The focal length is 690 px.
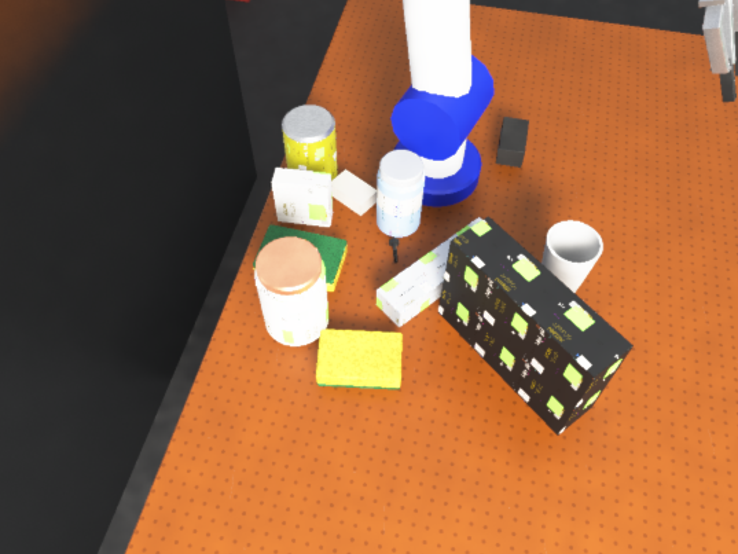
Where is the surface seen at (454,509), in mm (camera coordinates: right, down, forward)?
(95, 259, 773)

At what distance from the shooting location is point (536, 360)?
0.77 m

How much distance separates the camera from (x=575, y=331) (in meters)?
0.72

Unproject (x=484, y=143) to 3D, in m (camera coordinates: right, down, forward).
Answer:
(0.181, -0.209, 1.091)

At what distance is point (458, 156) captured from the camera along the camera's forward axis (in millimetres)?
981

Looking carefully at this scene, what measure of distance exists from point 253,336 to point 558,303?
386 millimetres

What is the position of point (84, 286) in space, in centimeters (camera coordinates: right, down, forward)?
(-44.8, 1.5, 108.5)

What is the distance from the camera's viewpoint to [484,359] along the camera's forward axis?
2.872ft

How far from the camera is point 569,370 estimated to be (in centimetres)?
72.3

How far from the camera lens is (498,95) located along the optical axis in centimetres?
115.4

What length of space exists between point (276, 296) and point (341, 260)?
6.68 inches

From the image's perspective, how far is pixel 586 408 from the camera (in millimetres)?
817

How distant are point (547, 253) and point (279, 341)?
0.35 meters

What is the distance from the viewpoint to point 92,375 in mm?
1165

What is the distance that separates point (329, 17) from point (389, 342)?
5.507 feet

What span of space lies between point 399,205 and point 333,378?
0.816 ft

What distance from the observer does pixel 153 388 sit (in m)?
1.43
